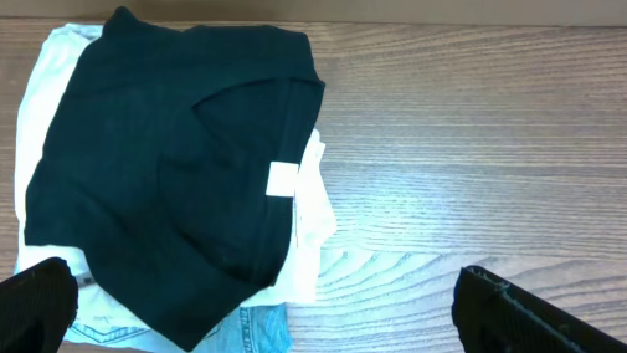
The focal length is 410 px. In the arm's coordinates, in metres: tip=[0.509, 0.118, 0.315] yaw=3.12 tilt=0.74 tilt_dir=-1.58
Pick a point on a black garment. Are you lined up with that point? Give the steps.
Black garment: pixel (176, 162)
Where the gripper would land if lowered vertically: (266, 262)
Gap right in the image ~ -0.069 m
Gap up in the image ~ 0.074 m
Image right, in the arm's axes = (cos(yaw), sin(yaw)) = (cos(3.12), sin(3.12)) = (-1.000, 0.022)
Image up, in the arm's axes = (-sin(yaw), cos(yaw)) = (-0.022, -1.000)
Move = gap right * image right + gap up * image up = -0.069 * (-1.000, 0.022) + 0.074 * (-0.022, -1.000) = (0.067, -0.076) m
Target = tip + move = (0.509, 0.118) + (0.067, -0.076) = (0.576, 0.042) m
Distance to move = sqrt(0.067**2 + (-0.076)**2) = 0.101 m
Lined up (within 0.02 m)? 0.101 >= 0.02, so no
